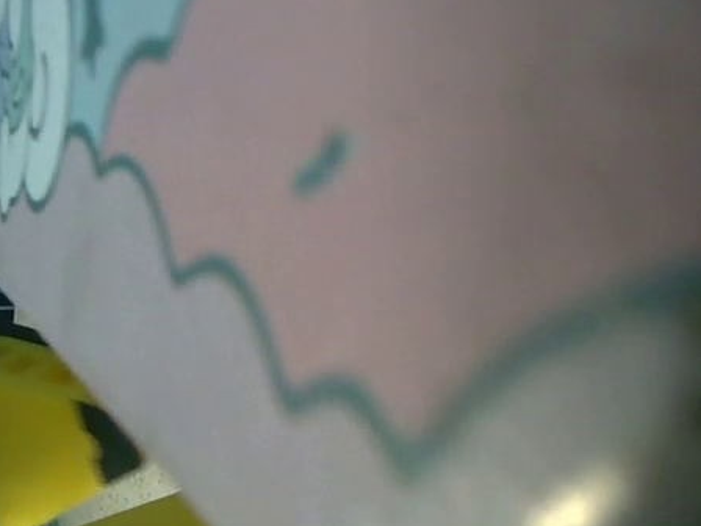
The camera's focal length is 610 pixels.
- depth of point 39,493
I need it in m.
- 0.166 m
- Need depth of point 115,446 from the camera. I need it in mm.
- 157 mm
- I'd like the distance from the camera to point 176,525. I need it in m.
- 0.075 m
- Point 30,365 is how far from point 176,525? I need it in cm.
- 11.1 cm
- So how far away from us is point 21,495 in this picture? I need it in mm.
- 167 mm
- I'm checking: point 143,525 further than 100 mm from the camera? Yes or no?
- No
